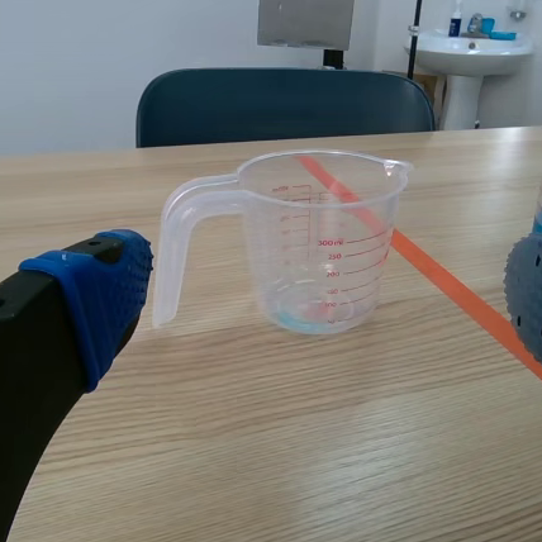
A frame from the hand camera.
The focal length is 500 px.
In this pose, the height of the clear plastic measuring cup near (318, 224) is 9 cm.
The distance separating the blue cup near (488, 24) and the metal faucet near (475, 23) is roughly 5 cm.
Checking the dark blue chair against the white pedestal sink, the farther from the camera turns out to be the white pedestal sink.
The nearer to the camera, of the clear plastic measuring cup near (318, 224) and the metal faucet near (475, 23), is the clear plastic measuring cup.
